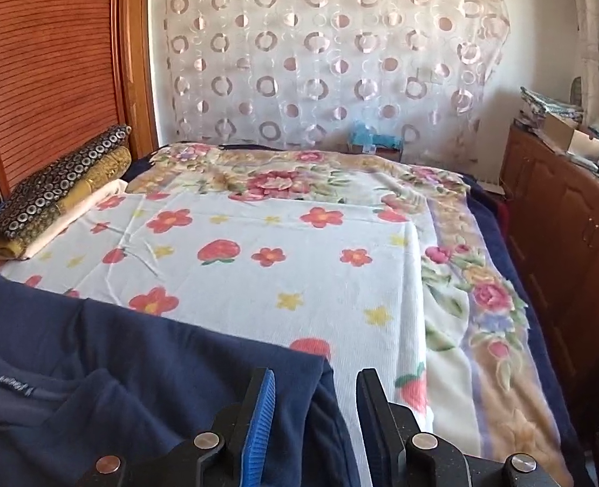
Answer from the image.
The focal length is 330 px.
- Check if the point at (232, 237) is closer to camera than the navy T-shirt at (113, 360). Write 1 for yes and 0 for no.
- 0
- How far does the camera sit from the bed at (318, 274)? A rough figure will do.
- ~33cm
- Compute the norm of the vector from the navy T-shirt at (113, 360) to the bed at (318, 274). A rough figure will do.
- ~21cm
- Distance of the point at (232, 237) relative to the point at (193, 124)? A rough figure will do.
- ~213cm
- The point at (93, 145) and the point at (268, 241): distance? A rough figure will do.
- ~40cm
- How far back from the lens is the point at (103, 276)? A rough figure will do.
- ~34cm
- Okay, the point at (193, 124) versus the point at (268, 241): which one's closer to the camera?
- the point at (268, 241)
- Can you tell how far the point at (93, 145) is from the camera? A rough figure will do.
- ~51cm
